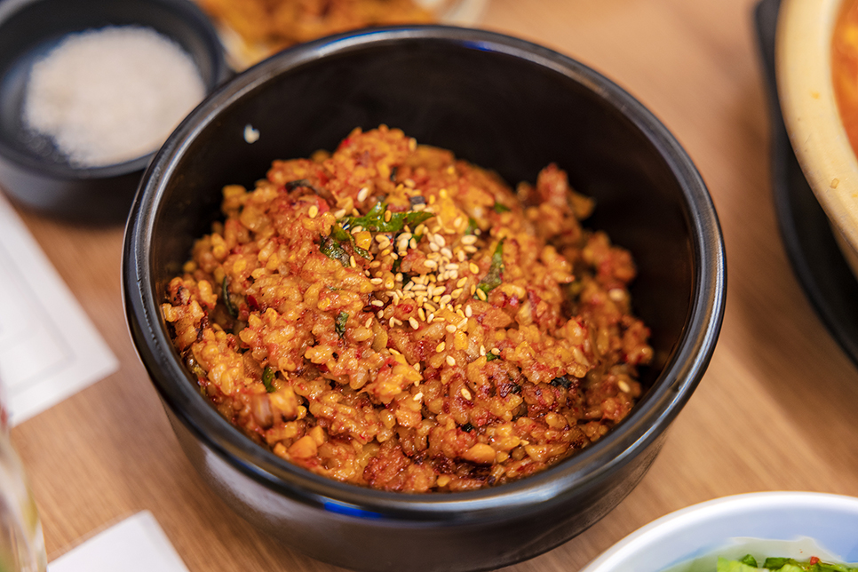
camera to the white powder in dish distance pls
In inches, please. A rough figure will do. Return JSON.
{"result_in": 12}
Is the chopped green onion at x=390, y=225 at less than 20 inches from the camera? Return JSON.
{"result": true}
please estimate depth for the bowl rim at x=429, y=504
In inches, please. A rough figure will do. Return JSON.
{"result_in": 8}
Pixel x=384, y=349 or pixel x=26, y=38, farther from camera? Return JSON.
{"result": "pixel x=26, y=38"}
How far off is pixel x=109, y=185 from whoever took this picture (inches)? A rough figure will do. Return JSON.
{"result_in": 11}
